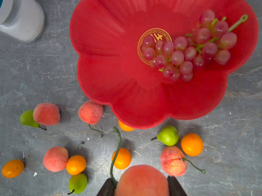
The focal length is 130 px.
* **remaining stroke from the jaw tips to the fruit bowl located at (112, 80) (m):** 0.161
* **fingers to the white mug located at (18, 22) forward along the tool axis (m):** 0.211
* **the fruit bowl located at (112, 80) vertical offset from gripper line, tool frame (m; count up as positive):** +0.031
